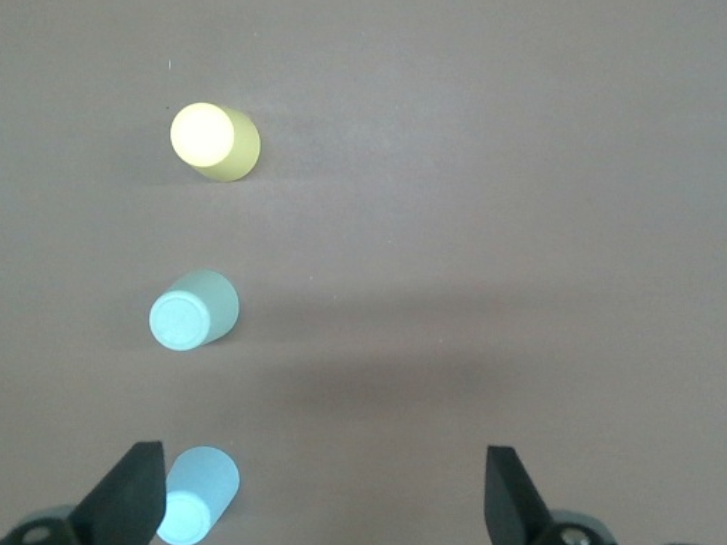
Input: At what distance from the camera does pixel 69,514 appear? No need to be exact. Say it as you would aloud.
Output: four inches
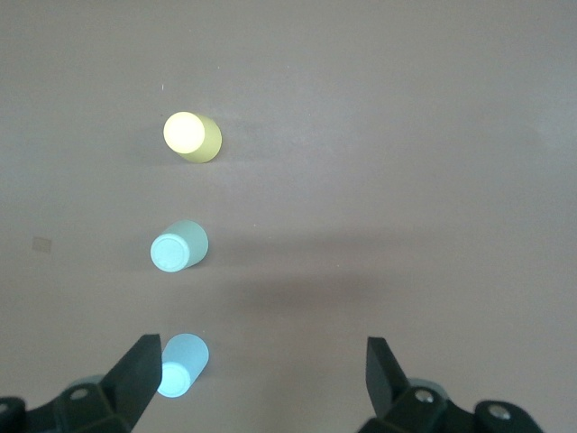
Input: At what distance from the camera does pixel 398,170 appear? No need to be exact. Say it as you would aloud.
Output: twenty-two inches
